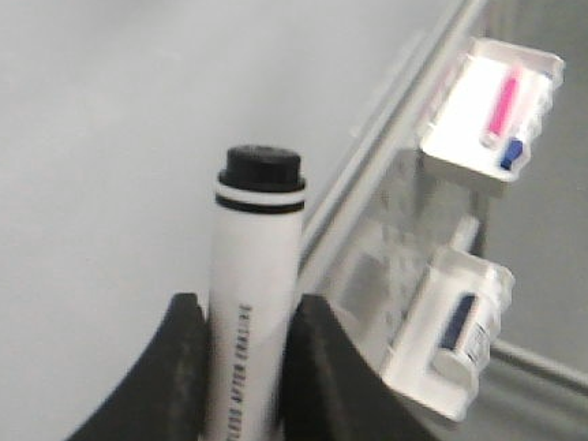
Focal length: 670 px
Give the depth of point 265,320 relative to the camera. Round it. 0.11 metres
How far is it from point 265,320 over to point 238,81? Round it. 0.21 metres
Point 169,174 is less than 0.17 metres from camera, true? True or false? false
